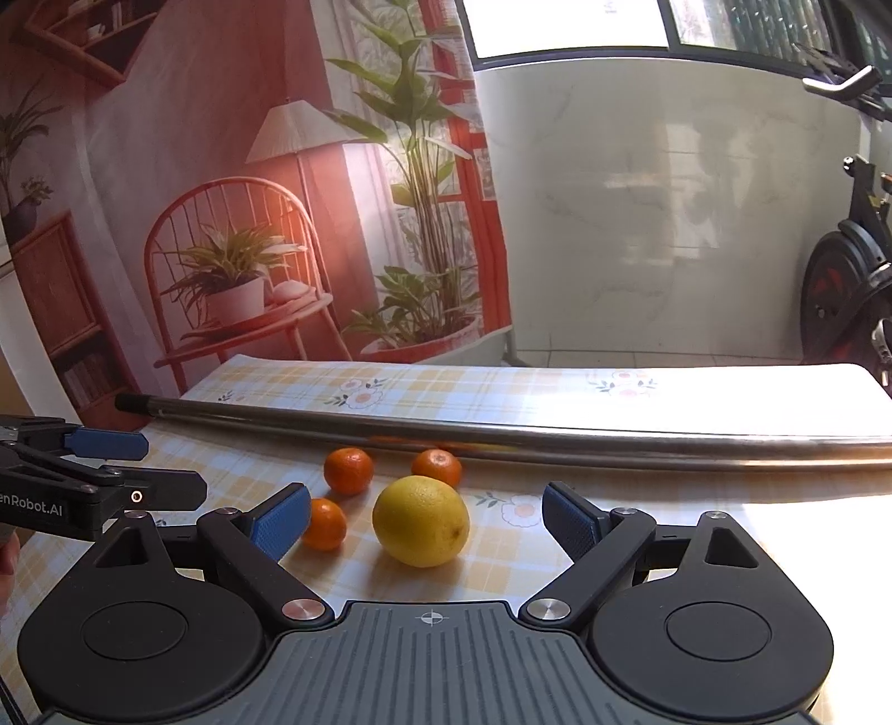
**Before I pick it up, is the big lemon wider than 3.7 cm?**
Yes.

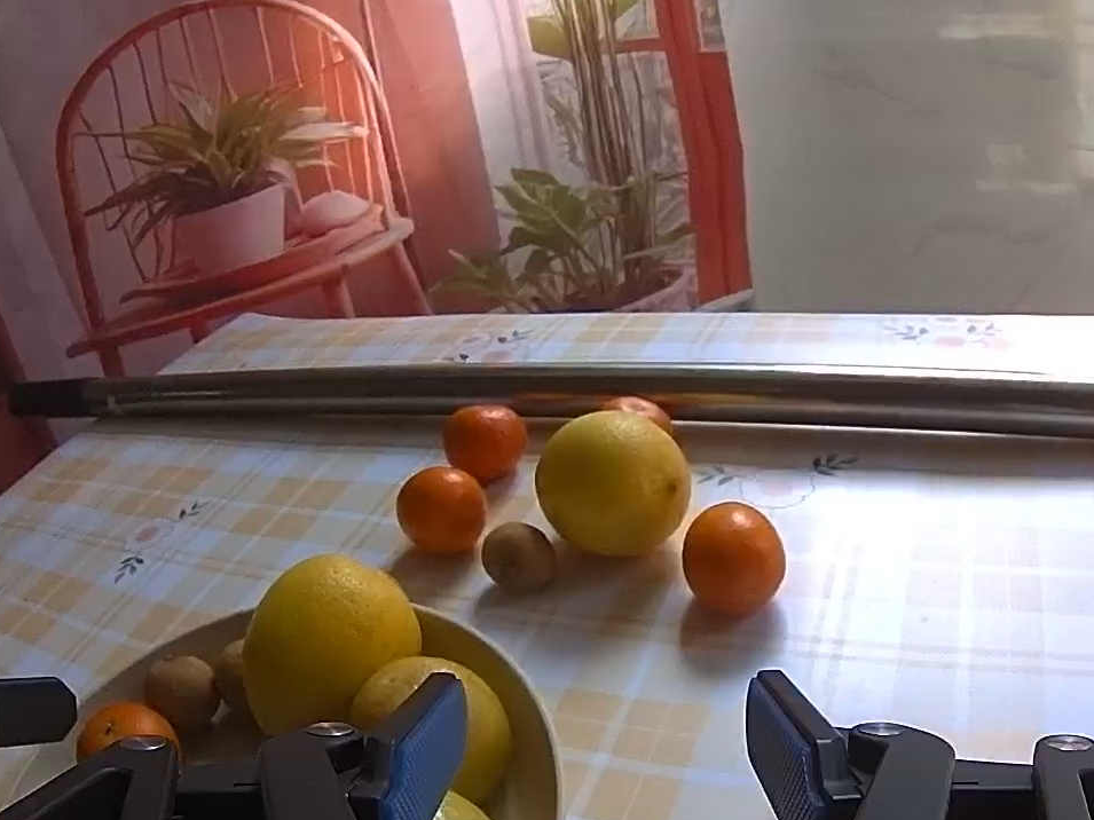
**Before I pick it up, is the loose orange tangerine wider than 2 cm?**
Yes.

